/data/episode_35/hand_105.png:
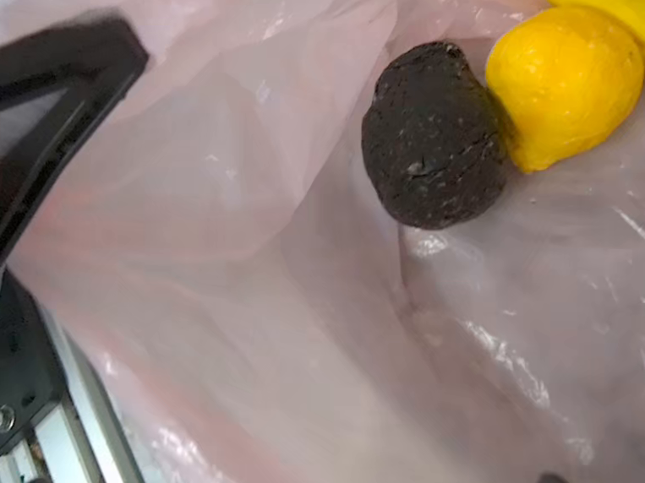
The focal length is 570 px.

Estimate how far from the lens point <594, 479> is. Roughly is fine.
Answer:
224 mm, roughly.
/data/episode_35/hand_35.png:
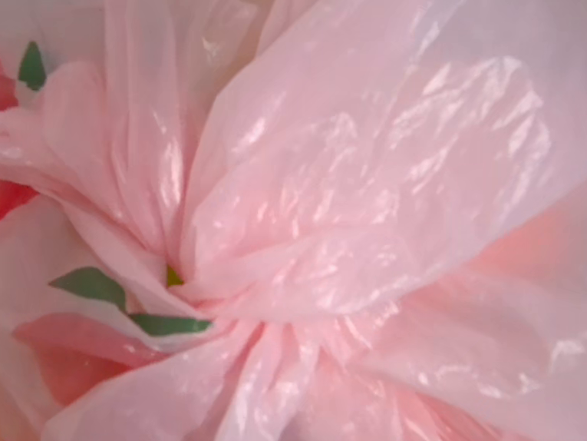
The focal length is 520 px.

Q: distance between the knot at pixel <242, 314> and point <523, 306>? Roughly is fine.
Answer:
Roughly 49 mm in a straight line.
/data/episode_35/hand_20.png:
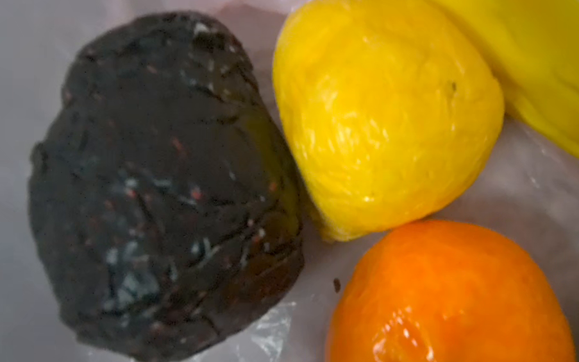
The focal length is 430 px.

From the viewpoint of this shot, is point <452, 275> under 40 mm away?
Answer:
No
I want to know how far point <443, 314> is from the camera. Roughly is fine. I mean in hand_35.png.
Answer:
96 mm, roughly.
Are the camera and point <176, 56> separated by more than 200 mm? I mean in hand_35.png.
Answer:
No
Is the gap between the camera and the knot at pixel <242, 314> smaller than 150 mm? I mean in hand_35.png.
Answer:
Yes
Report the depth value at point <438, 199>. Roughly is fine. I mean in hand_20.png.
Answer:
The depth is 94 mm.
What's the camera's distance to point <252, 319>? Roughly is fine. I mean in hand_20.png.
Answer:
Somewhere near 103 mm.
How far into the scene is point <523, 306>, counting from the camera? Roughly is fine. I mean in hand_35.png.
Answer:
Roughly 96 mm from the viewpoint.
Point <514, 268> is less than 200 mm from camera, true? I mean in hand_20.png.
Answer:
Yes
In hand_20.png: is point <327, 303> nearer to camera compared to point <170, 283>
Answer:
No
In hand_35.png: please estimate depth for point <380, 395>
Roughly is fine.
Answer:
Estimated at 100 mm.
